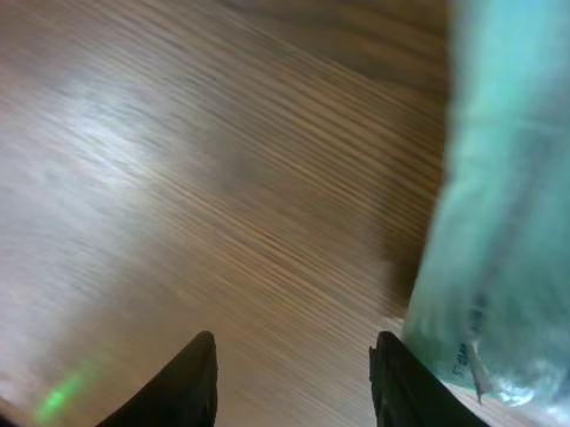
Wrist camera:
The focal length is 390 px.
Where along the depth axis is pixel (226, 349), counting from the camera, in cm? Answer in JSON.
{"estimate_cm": 15.0}
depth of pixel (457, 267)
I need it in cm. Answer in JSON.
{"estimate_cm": 9.8}
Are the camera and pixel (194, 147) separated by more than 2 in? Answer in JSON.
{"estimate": true}
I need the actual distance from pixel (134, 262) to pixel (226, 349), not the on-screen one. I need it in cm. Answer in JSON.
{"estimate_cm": 4.9}
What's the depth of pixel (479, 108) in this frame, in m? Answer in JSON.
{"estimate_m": 0.084}
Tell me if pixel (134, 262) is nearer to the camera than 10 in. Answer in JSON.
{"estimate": true}
